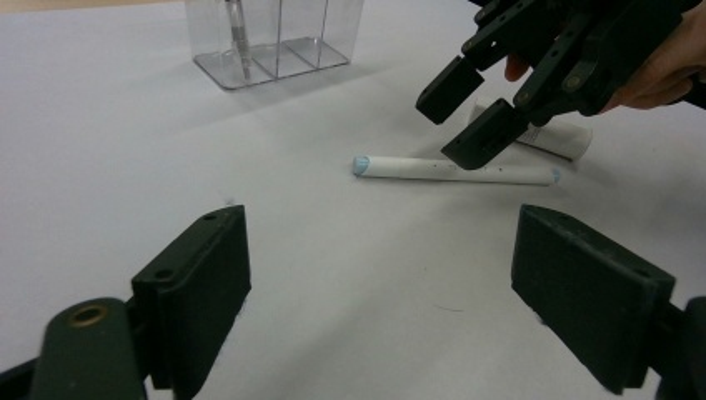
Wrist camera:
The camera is 5.8 inches above the work surface.
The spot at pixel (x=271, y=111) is 0.0 inches above the work surface.
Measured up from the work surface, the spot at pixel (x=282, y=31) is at 1.6 inches.
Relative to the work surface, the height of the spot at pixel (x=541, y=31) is 3.6 inches.
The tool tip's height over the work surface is 2.5 inches.
